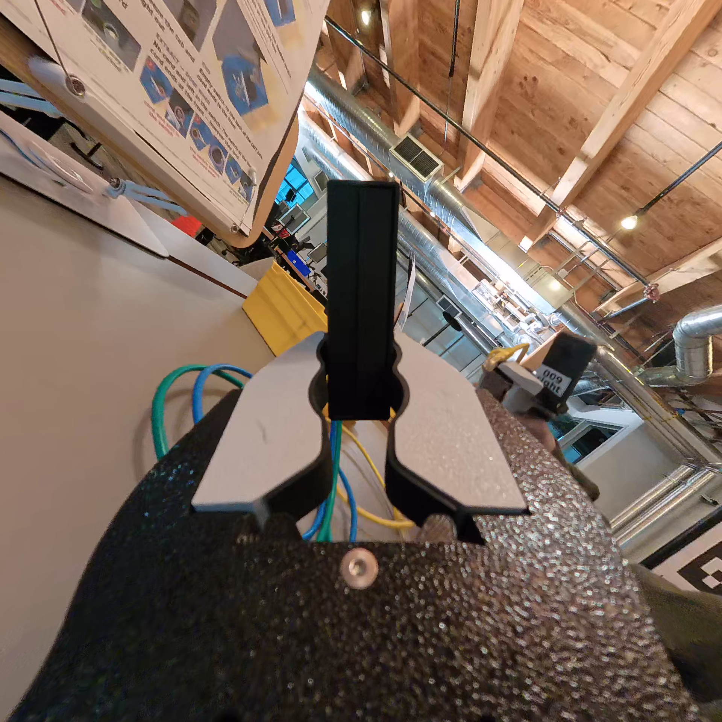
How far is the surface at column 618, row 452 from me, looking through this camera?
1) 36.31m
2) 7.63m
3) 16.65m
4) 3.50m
4
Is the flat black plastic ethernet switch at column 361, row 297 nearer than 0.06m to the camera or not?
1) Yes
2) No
2
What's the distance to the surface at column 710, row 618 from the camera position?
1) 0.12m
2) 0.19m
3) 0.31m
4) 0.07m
3
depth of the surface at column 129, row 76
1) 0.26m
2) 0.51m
1
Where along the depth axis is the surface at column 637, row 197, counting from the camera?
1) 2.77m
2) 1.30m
1
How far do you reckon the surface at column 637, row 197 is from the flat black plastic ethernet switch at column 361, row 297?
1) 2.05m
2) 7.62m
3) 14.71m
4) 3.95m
4
